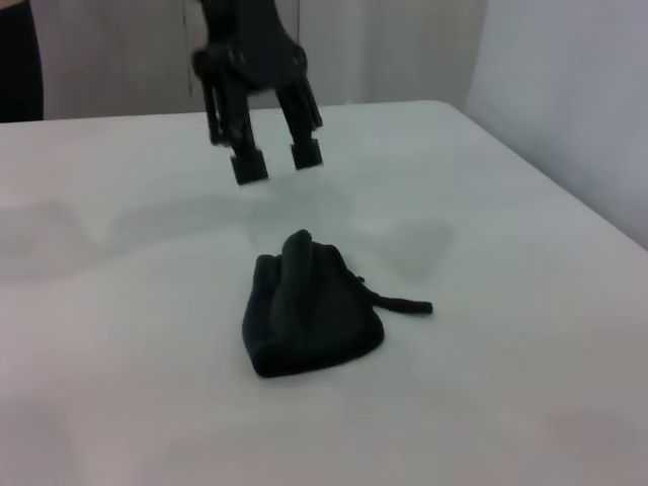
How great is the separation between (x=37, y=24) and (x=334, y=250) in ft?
5.20

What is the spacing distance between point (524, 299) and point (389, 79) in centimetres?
98.5

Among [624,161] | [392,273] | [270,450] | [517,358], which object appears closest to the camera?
[270,450]

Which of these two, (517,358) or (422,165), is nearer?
(517,358)

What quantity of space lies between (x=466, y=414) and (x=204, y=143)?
0.43 meters

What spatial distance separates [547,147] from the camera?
714mm

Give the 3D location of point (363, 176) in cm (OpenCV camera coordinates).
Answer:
(3.5, -7.1, 63.5)

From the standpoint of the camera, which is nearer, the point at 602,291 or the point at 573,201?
the point at 602,291

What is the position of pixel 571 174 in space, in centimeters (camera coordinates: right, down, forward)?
(26.6, -7.8, 68.3)

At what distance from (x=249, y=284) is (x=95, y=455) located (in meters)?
0.17

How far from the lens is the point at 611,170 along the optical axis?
2.067ft

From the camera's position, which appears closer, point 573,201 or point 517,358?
point 517,358

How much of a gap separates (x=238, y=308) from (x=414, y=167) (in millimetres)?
301

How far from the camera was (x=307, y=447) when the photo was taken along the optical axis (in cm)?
34.4

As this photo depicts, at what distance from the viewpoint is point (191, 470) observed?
12.81 inches

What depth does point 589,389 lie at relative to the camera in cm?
40.2

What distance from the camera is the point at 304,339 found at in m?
0.40

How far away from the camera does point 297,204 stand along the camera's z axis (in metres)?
0.58

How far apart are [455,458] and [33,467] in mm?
225

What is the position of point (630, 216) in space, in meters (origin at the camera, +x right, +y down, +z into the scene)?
(0.297, -0.029, 0.614)

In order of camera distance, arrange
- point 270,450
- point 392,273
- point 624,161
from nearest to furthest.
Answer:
point 270,450 < point 392,273 < point 624,161

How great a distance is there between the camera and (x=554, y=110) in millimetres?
698

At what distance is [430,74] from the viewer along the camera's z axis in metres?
1.20
